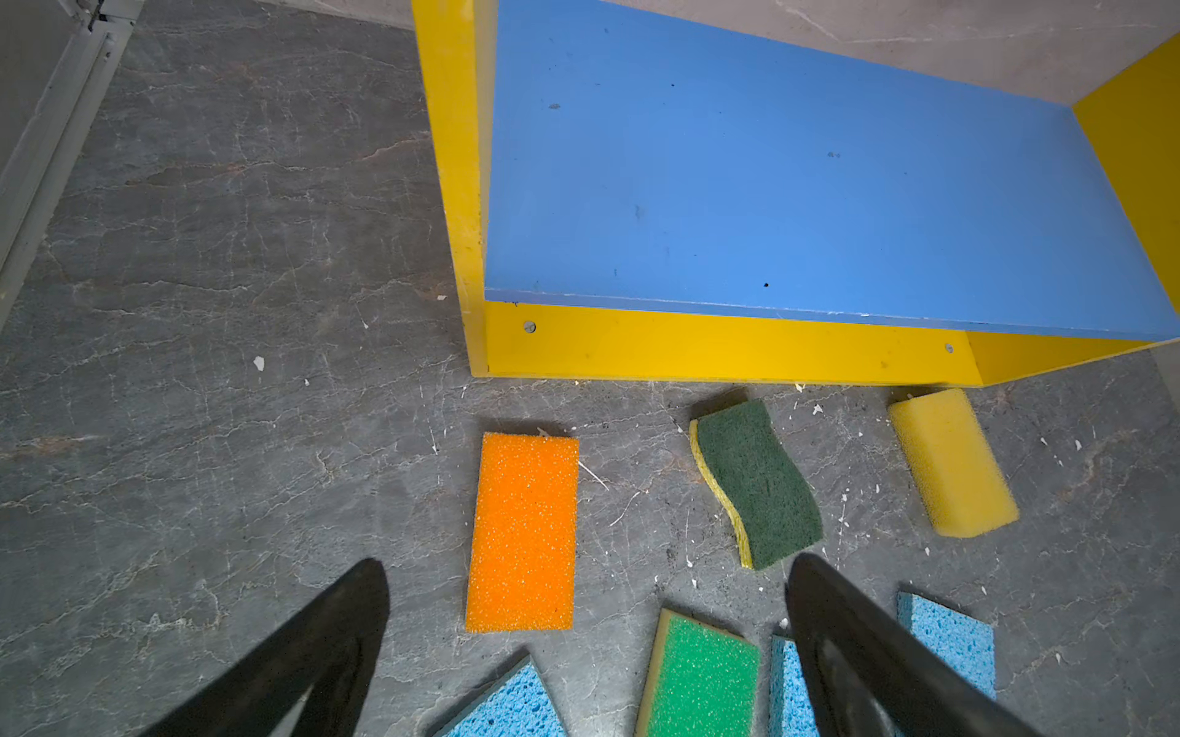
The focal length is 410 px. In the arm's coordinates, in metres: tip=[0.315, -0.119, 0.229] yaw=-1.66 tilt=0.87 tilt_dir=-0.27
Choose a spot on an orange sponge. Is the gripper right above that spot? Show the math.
Orange sponge: at (526, 505)
Spot straight below the gripper: (526, 550)
Gap right in the image ≈ -0.001 m
Gap up in the image ≈ 0.027 m
Image right, in the arm's axes = (cos(yaw), sin(yaw)) = (cos(-1.66), sin(-1.66)) = (-0.089, -0.996)
Image up, in the arm's axes = (-sin(yaw), cos(yaw)) = (0.996, -0.089)
Move = gap right · image right + gap up · image up = -0.001 · (-0.089, -0.996) + 0.027 · (0.996, -0.089) = (0.027, -0.001) m
New position = tip + move = (0.315, -0.119) + (0.027, -0.001) = (0.342, -0.120) m
Length of the move = √(0.027² + (-0.001)²) = 0.027 m
Lined up (within 0.02 m)? 0.027 ≥ 0.02, so no
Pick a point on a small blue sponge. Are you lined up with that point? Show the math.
Small blue sponge: at (514, 710)
Spot straight below the gripper: (526, 550)
Gap right in the image ≈ -0.003 m
Gap up in the image ≈ -0.084 m
Image right, in the arm's axes = (cos(yaw), sin(yaw)) = (cos(-1.66), sin(-1.66)) = (-0.089, -0.996)
Image up, in the arm's axes = (-sin(yaw), cos(yaw)) = (0.996, -0.089)
Move = gap right · image right + gap up · image up = -0.003 · (-0.089, -0.996) + (-0.084) · (0.996, -0.089) = (-0.083, 0.010) m
New position = tip + move = (0.315, -0.119) + (-0.083, 0.010) = (0.232, -0.109) m
Length of the move = √((-0.083)² + 0.010²) = 0.084 m
Lined up (within 0.02 m)? 0.084 ≥ 0.02, so no
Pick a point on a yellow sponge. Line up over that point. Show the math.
Yellow sponge: at (944, 443)
Spot straight below the gripper: (526, 550)
Gap right in the image ≈ 0.361 m
Gap up in the image ≈ 0.076 m
Image right, in the arm's axes = (cos(yaw), sin(yaw)) = (cos(-1.66), sin(-1.66)) = (-0.089, -0.996)
Image up, in the arm's axes = (-sin(yaw), cos(yaw)) = (0.996, -0.089)
Move = gap right · image right + gap up · image up = 0.361 · (-0.089, -0.996) + 0.076 · (0.996, -0.089) = (0.044, -0.366) m
New position = tip + move = (0.315, -0.119) + (0.044, -0.366) = (0.359, -0.485) m
Length of the move = √(0.044² + (-0.366)²) = 0.369 m
Lined up to begin with (within 0.02 m)? 0.369 ≥ 0.02, so no
